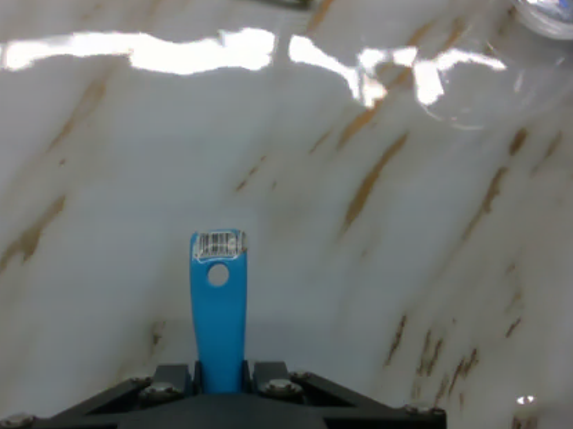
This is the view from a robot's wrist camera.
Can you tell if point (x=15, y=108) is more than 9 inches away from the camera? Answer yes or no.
yes
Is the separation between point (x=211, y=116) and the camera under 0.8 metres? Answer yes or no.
yes
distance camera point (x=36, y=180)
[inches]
12.2
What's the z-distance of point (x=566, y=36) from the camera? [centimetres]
39.2
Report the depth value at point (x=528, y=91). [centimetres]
38.0
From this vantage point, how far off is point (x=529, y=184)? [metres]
0.363
